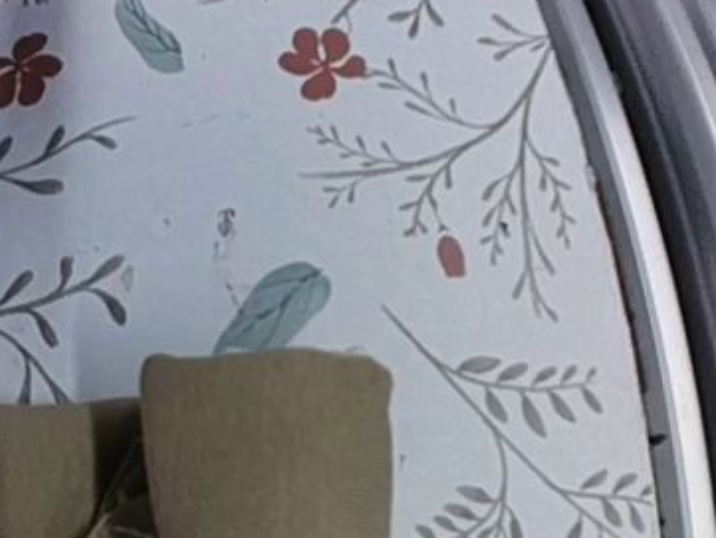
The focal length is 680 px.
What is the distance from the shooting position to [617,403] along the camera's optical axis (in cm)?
12.8

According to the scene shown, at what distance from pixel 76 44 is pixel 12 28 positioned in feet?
0.052

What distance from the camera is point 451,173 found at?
135 millimetres

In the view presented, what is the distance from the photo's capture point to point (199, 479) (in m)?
0.074

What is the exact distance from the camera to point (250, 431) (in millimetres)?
76

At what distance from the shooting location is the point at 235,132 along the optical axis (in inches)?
5.05

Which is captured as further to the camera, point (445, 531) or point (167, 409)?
point (445, 531)

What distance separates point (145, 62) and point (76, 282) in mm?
49

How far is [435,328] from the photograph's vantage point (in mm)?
124

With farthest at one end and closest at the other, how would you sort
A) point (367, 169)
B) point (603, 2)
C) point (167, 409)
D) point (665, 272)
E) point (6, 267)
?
point (603, 2) → point (665, 272) → point (367, 169) → point (6, 267) → point (167, 409)

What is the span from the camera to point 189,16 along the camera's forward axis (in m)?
0.135

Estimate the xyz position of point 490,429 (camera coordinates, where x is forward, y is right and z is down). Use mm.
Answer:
(120, 25, 29)

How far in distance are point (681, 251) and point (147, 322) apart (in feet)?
0.443

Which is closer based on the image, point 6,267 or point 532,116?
point 6,267

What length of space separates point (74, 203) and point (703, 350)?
0.496 ft

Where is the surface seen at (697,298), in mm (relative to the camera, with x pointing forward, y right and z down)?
(163, 89, 7)

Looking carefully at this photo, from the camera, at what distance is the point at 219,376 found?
79mm

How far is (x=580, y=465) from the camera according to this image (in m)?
0.122

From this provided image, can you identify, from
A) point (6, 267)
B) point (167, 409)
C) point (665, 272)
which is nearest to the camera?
point (167, 409)

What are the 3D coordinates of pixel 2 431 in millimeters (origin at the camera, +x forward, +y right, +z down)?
(93, -55, 25)

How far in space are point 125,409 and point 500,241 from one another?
0.255 ft

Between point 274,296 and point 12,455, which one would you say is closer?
point 12,455

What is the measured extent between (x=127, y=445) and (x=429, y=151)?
0.081m
